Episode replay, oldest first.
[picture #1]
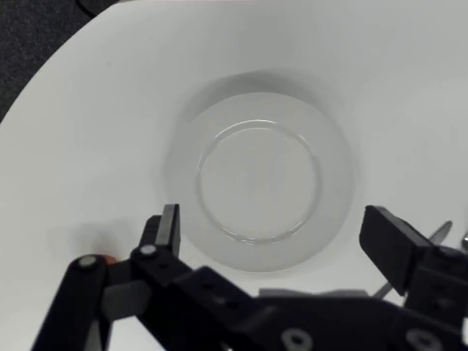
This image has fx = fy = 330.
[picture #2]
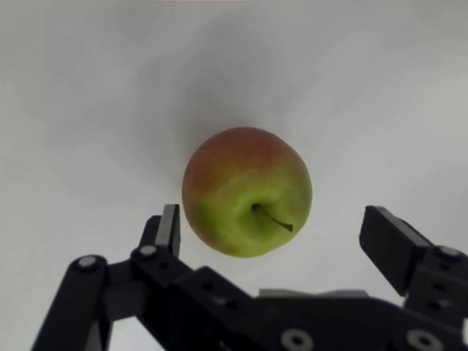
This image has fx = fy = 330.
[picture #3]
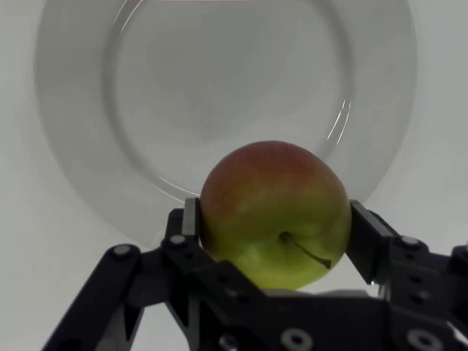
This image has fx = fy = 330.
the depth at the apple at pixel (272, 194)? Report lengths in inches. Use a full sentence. Along the camera's viewing axis, the apple at pixel (272, 194) is 5.4in out.
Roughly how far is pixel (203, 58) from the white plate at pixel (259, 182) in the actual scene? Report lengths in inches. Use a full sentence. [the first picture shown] Measured in 3D, the distance from pixel (203, 58) to the white plate at pixel (259, 182) is 7.4in.
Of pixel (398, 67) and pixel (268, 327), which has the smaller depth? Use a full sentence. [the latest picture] Comparing how far pixel (398, 67) and pixel (268, 327) are from the camera, the nearer is pixel (268, 327).
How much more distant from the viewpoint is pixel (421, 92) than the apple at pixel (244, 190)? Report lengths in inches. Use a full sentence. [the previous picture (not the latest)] Along the depth axis, pixel (421, 92) lies beyond the apple at pixel (244, 190) by 3.0in.
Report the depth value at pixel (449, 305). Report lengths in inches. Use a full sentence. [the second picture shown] In camera coordinates, pixel (449, 305) has a depth of 3.5in.
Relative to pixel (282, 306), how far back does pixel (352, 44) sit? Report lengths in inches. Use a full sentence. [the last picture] Pixel (352, 44) is more remote from the camera than pixel (282, 306) by 6.1in.
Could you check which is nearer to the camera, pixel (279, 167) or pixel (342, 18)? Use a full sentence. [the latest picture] Of pixel (279, 167) and pixel (342, 18), nearest the camera position is pixel (279, 167).
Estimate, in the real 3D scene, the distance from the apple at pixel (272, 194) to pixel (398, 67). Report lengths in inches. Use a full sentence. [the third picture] The straight-line distance between the apple at pixel (272, 194) and pixel (398, 67) is 6.5in.
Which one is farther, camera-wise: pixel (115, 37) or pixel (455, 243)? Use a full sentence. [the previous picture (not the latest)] Between pixel (115, 37) and pixel (455, 243), the greater distance from the camera belongs to pixel (455, 243).
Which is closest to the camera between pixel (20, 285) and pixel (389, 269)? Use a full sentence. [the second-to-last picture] Of pixel (20, 285) and pixel (389, 269), nearest the camera position is pixel (389, 269).
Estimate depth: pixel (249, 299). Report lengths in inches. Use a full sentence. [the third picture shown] The distance between the camera and pixel (249, 299) comes out to 3.4in.
